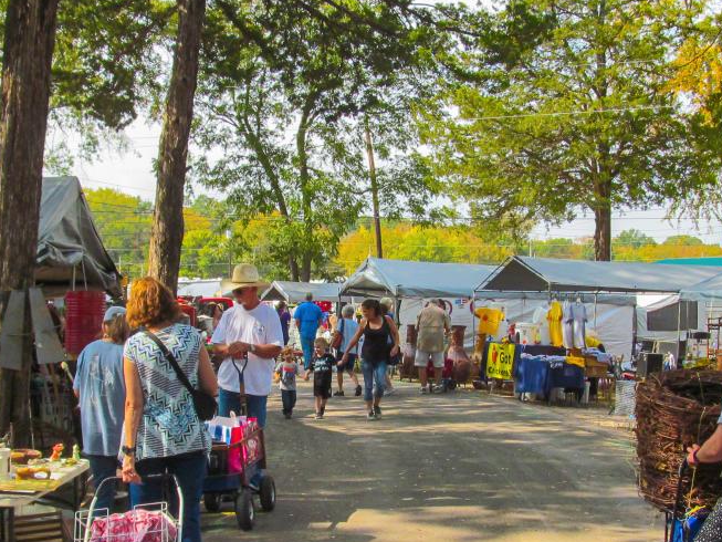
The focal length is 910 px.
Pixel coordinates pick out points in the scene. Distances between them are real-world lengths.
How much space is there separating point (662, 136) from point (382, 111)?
1605cm

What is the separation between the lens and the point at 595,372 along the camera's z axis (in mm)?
17525

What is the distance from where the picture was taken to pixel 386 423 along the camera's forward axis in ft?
43.1

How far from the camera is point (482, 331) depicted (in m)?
20.6

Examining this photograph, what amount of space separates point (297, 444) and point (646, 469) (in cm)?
729

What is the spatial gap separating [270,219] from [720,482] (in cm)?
3781

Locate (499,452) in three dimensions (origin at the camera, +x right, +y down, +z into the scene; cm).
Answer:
(162, 213, 1059)

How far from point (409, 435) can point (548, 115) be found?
782 inches

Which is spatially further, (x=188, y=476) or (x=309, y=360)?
(x=309, y=360)

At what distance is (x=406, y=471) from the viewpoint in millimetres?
9312

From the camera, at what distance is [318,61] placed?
51.4ft

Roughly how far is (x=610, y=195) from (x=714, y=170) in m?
3.38

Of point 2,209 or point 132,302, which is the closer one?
point 132,302

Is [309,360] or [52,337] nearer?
[52,337]

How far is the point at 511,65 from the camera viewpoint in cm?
1486

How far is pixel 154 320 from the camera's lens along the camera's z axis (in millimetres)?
4817

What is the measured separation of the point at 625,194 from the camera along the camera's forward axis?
31.1m

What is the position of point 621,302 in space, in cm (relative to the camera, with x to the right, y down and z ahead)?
(622, 76, 2173)

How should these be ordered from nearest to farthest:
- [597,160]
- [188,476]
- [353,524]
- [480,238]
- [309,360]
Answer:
1. [188,476]
2. [353,524]
3. [309,360]
4. [597,160]
5. [480,238]

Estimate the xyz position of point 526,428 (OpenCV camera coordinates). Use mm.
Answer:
(2366, 2248, 12903)

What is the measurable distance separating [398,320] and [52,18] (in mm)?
18296

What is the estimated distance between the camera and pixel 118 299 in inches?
541

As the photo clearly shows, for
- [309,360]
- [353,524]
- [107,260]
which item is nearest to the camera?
[353,524]
